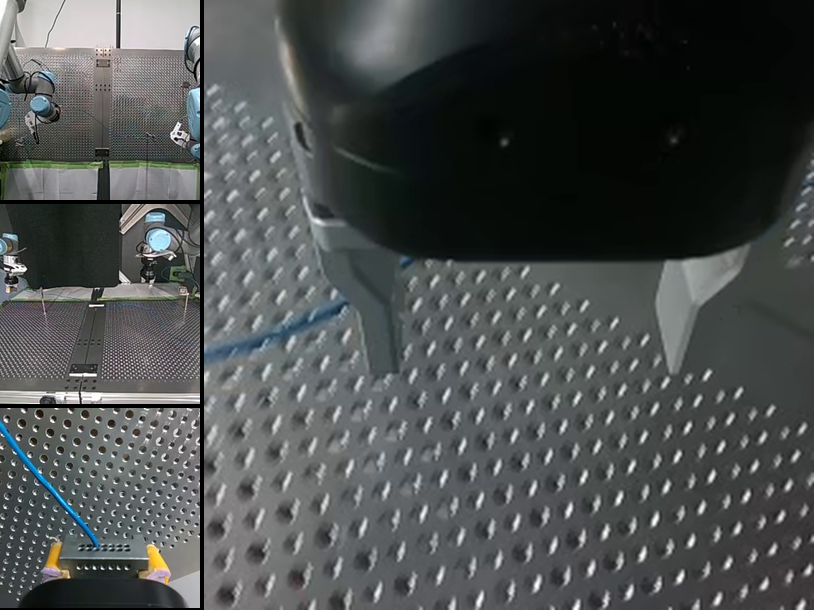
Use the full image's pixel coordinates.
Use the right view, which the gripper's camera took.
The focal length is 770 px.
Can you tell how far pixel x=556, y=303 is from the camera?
around 44.5cm

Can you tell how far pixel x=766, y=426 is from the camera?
around 43.6cm

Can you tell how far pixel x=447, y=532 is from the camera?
around 34.7cm

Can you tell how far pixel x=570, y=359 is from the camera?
around 42.5cm

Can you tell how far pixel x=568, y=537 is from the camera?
around 36.3cm

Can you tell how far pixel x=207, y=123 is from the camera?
around 45.2cm

